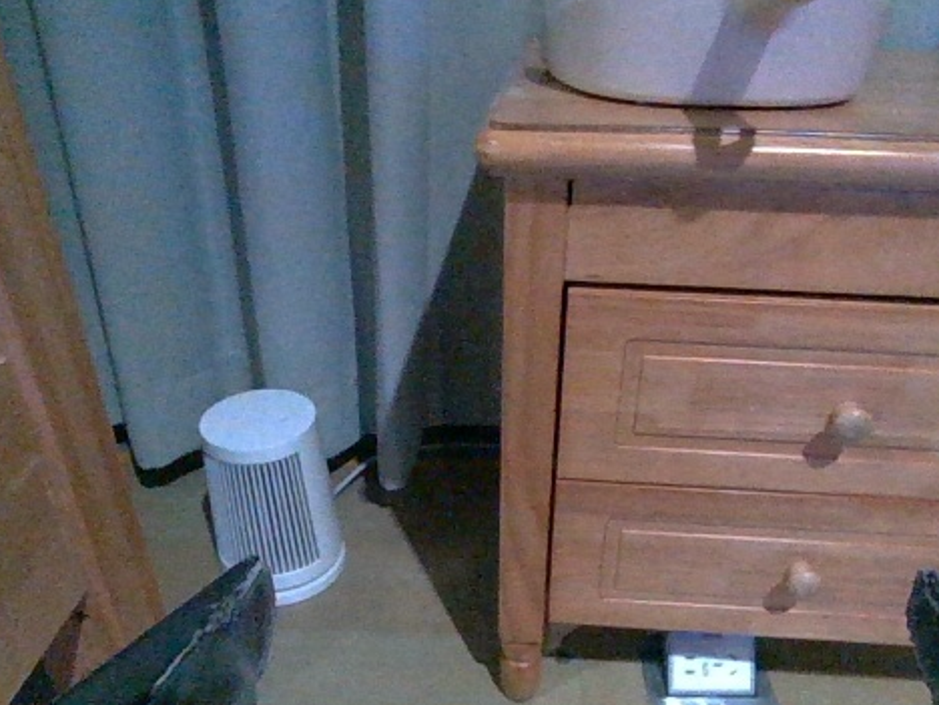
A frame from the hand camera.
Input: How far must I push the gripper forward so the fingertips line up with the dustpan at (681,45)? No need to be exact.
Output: approx. 422 mm
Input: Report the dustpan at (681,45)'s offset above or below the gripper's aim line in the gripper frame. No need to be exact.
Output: up 30 mm
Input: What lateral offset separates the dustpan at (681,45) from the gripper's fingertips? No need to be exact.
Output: right 84 mm
